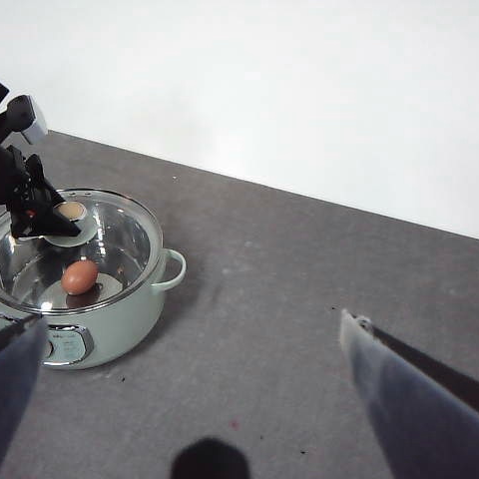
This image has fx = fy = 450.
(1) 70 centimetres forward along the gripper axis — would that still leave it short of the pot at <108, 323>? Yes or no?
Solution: no
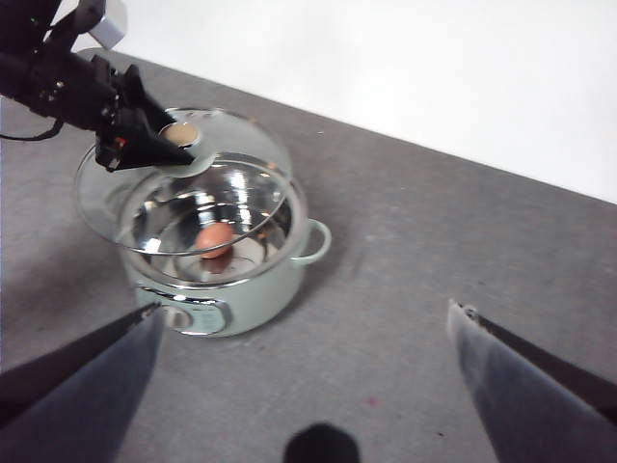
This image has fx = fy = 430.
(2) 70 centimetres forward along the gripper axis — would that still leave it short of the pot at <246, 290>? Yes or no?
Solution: no
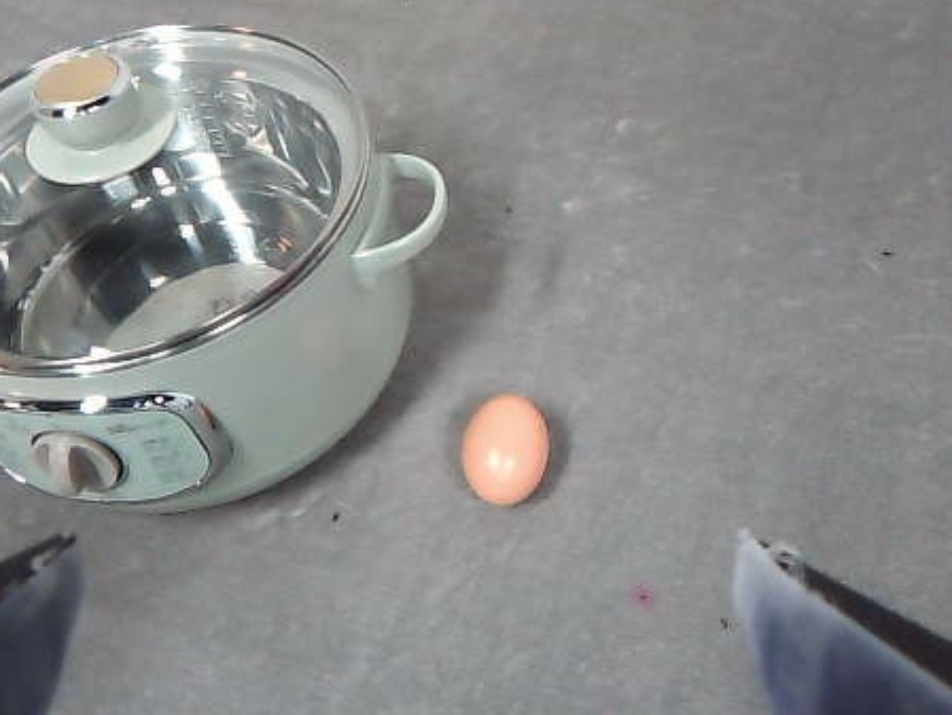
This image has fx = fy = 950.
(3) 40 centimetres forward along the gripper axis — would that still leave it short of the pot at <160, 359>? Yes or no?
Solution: no
